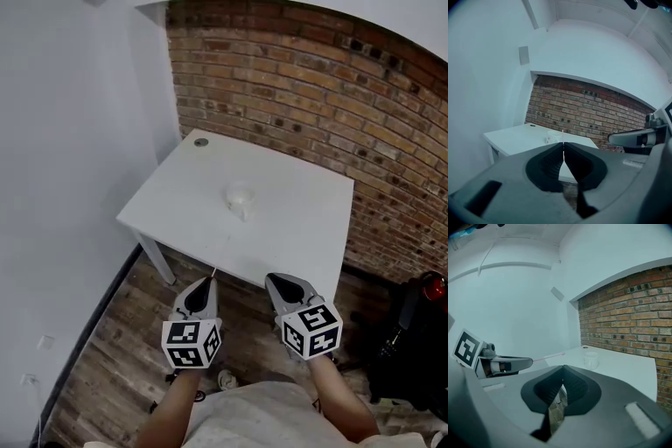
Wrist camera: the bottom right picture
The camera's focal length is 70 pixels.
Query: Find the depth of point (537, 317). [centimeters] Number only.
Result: 84.1
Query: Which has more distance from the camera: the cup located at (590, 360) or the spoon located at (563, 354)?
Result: spoon
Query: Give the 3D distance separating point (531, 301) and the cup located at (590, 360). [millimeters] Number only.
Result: 940
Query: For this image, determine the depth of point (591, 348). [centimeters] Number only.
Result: 71.4
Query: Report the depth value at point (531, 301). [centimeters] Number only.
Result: 80.0
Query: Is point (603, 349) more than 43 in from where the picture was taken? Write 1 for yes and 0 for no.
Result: 0
